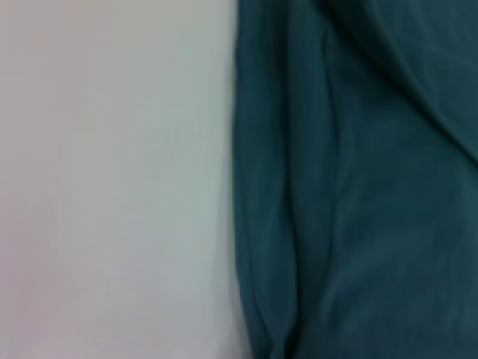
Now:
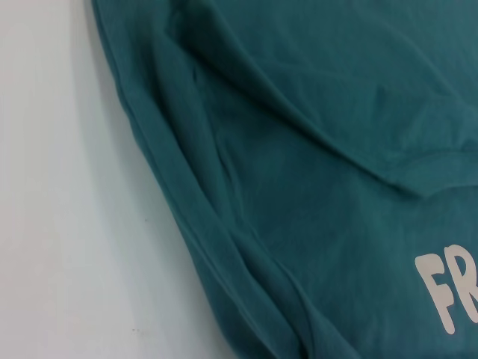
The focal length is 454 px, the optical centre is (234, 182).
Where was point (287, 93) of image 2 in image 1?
[412, 67]
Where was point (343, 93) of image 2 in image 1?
[465, 78]
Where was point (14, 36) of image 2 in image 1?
out of view
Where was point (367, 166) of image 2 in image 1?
[476, 155]
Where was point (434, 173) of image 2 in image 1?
out of view
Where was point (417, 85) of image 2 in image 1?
out of view
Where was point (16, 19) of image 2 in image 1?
out of view
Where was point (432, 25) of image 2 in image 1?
out of view
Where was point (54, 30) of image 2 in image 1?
out of view
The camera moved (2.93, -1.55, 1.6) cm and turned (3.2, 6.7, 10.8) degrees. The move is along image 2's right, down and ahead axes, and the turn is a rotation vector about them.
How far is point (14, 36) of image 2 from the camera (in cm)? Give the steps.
Match in image 1: out of view, so can't triangulate
Depth by eye ≈ 20.2 cm
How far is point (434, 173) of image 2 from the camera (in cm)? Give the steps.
Match in image 1: out of view, so can't triangulate
Depth by eye ≈ 33.0 cm
